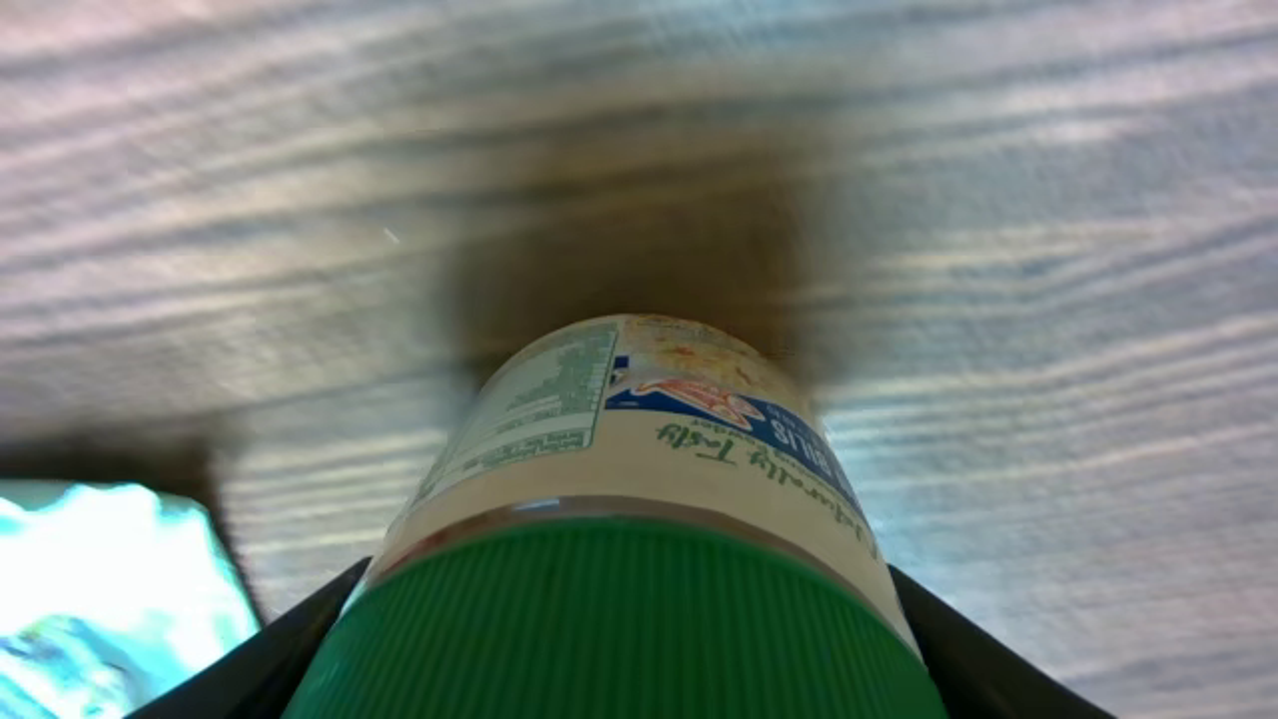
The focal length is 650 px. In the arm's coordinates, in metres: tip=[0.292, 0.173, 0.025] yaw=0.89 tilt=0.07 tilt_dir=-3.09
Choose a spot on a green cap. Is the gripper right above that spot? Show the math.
Green cap: pixel (592, 618)
Going straight down, the gripper lands at: (642, 471)
Error right in the image ~ -0.002 m
Error up in the image ~ 0.026 m, after correcting for the viewing angle (in raw pixels, the point is below the landing spot)
Image right, in the arm's axes = (cos(yaw), sin(yaw)) = (cos(0.89), sin(0.89)) = (0.629, 0.777)
Image up, in the arm's axes = (-sin(yaw), cos(yaw)) = (-0.777, 0.629)
Move = error right * image right + error up * image up = -0.002 * (0.629, 0.777) + 0.026 * (-0.777, 0.629) = (-0.021, 0.015) m
Target = tip + move = (0.292, 0.173) + (-0.021, 0.015) = (0.271, 0.188) m
Length of the move = sqrt((-0.021)**2 + 0.015**2) = 0.026 m
Lined up (within 0.02 m)? 0.026 >= 0.02, so no
